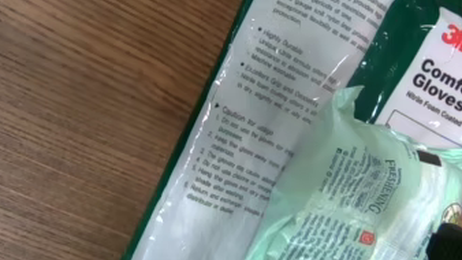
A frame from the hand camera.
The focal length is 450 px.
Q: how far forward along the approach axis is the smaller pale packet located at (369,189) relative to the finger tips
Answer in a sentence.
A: To be level with the smaller pale packet located at (369,189), the gripper must still advance 51 mm.
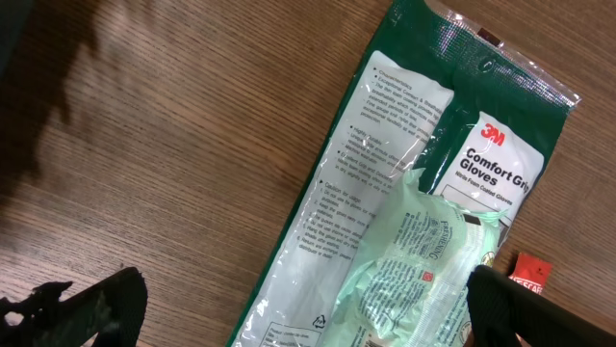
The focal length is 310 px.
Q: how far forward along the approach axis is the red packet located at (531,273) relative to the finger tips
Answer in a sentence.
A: To be level with the red packet located at (531,273), the gripper must still advance 81 mm.
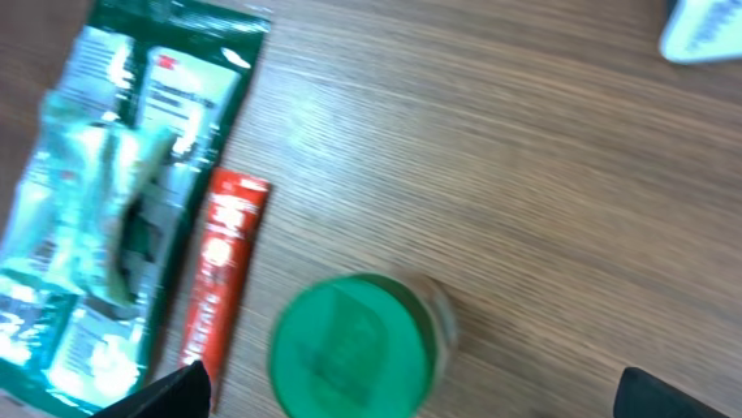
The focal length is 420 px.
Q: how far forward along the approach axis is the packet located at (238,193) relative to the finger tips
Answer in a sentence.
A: To be level with the packet located at (238,193), the gripper must still advance 174 mm.
